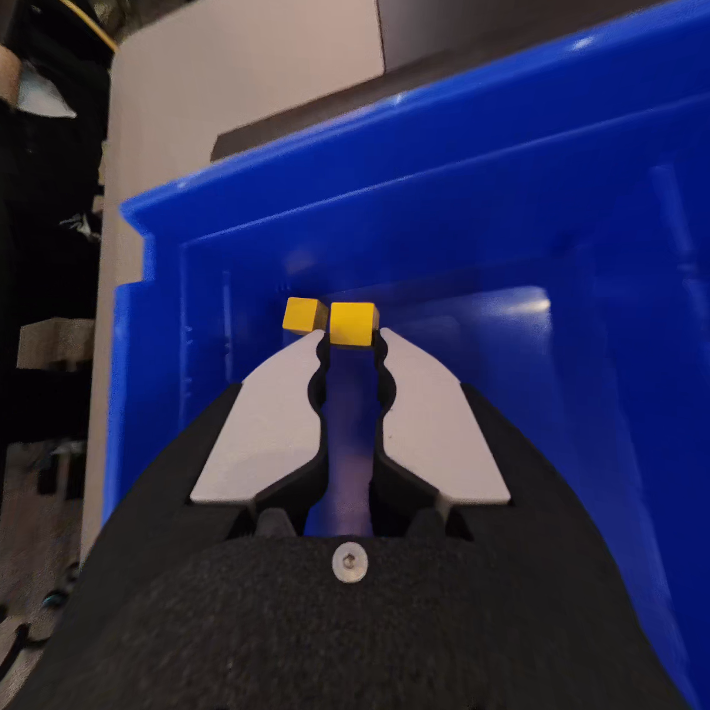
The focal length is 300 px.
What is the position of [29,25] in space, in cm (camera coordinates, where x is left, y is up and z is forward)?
(59.6, 60.2, 54.5)

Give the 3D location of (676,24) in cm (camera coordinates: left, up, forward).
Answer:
(-7.9, 8.1, 7.3)

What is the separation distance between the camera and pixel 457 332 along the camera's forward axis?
17.4cm

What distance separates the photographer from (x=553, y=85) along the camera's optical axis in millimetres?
85

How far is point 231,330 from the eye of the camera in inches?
6.31

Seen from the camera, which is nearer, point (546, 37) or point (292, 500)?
point (292, 500)

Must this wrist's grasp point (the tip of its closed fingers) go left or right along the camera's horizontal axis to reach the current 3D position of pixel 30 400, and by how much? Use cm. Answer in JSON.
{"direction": "left", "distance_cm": 32.3}

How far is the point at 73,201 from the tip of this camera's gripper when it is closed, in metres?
0.83

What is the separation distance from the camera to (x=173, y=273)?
0.13 m

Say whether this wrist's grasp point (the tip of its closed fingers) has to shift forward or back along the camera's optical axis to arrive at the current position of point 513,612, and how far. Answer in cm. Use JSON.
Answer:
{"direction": "back", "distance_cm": 10.0}

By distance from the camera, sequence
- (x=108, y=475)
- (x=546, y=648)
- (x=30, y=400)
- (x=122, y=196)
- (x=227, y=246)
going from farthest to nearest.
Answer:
(x=30, y=400) > (x=122, y=196) > (x=227, y=246) > (x=108, y=475) > (x=546, y=648)

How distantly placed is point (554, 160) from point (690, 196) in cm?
4.6

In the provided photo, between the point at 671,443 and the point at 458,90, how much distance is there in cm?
15.4

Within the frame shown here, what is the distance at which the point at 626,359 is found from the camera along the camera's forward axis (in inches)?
5.51

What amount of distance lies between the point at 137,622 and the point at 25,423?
39.0 cm

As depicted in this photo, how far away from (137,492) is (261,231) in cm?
11.3

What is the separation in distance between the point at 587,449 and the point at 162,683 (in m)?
0.18

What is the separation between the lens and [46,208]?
586 mm

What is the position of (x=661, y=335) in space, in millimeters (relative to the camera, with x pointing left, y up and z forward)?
(-123, 8, 120)

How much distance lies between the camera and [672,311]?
0.11 meters

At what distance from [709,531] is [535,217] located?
140mm

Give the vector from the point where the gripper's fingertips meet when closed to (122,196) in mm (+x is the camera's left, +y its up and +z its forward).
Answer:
(212, 136, 130)

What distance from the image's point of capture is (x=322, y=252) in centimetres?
15.4

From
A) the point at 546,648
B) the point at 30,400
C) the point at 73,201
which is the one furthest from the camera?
the point at 73,201

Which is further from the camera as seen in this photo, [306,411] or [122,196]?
[122,196]

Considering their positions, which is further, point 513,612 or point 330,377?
point 330,377

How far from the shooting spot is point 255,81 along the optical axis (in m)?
0.25
